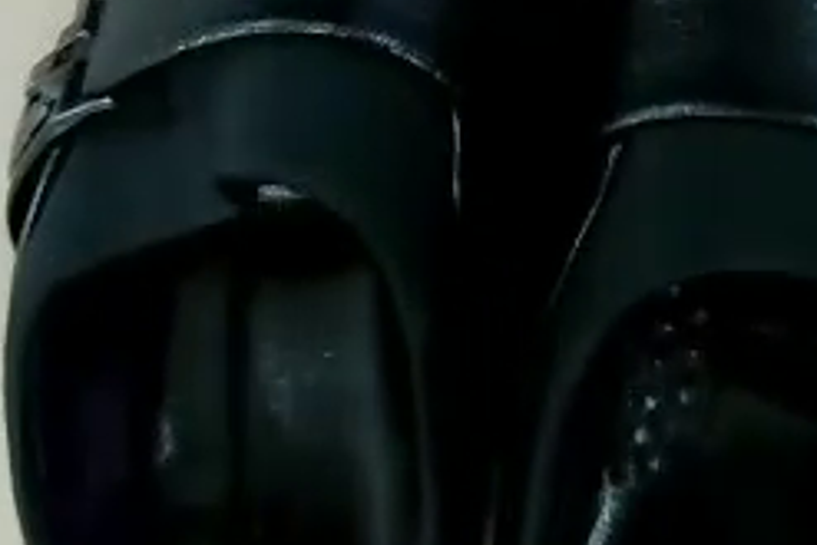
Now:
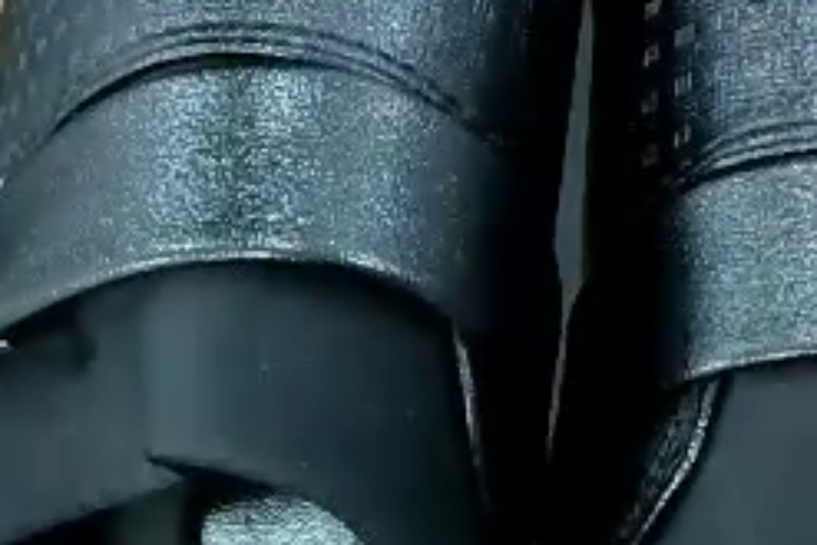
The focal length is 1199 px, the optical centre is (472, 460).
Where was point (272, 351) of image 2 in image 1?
moved
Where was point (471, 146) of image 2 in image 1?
moved
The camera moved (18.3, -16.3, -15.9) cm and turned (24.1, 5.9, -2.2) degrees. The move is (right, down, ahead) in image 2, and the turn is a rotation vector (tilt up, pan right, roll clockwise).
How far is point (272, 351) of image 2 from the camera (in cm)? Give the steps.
Same point in image 1: it moved, so can't triangulate
Depth ≈ 11.0 cm
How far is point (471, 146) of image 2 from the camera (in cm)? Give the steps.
Same point in image 1: it moved, so can't triangulate
Depth ≈ 12.7 cm
